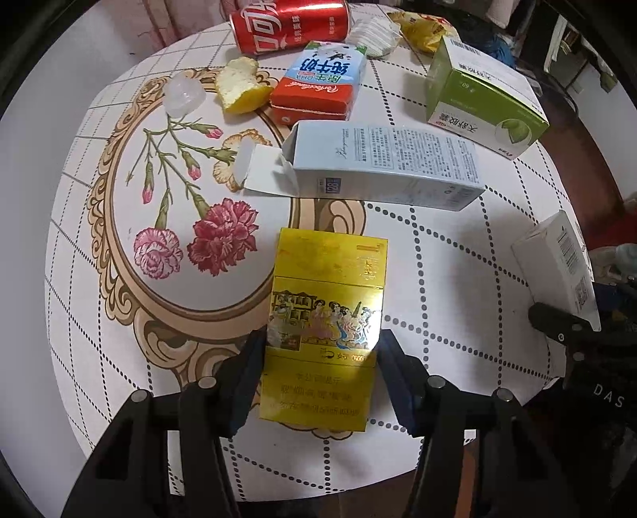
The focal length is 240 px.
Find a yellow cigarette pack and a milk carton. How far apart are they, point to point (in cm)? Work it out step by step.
Yellow cigarette pack: at (325, 323), depth ≈ 9.9 cm
Milk carton: at (318, 81), depth ≈ 11.8 cm
Offset across the image ≈ 13.8 cm
Depth offset = 11.8 - 9.9 = 1.9 cm
Distance = √(offset across the image² + depth offset²) = √(13.8² + 1.9²) = 13.9 cm
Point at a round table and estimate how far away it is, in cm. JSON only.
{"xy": [457, 279], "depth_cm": 12.2}
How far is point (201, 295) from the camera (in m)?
0.12
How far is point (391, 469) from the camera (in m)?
0.10
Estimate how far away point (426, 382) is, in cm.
6.8
